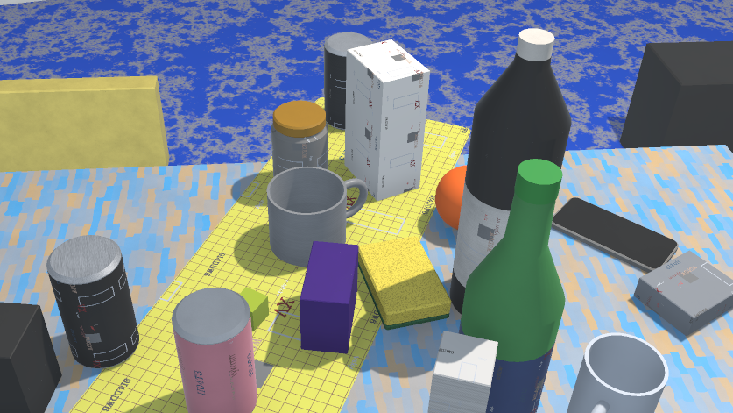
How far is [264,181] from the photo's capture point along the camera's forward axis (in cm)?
102.6

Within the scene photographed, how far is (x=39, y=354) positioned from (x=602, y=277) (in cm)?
59.4

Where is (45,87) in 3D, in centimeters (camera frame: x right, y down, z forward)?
(-88.5, -32.8, 218.9)

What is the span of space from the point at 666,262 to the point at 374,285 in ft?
1.13

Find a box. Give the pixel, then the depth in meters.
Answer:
(687, 292), 0.849 meters

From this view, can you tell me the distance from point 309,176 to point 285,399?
0.28m

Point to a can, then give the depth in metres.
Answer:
(94,300), 0.719 metres

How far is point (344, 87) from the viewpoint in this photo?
3.538 feet

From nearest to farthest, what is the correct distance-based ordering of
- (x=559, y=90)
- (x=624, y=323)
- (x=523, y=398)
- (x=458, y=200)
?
(x=523, y=398) < (x=559, y=90) < (x=624, y=323) < (x=458, y=200)

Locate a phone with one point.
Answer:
[614, 234]

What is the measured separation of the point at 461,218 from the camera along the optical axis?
31.40 inches

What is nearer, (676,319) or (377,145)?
(676,319)

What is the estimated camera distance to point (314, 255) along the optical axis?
810 mm

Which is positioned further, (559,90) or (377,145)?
(377,145)

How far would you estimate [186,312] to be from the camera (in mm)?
674

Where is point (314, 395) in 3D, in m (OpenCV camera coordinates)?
(-0.049, 0.181, 0.761)

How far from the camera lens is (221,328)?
661 mm

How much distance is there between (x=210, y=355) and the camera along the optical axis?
66.2cm

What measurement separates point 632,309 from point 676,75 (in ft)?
5.03

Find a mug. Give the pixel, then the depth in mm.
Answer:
(308, 198), 951 mm

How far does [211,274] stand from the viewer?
0.89m
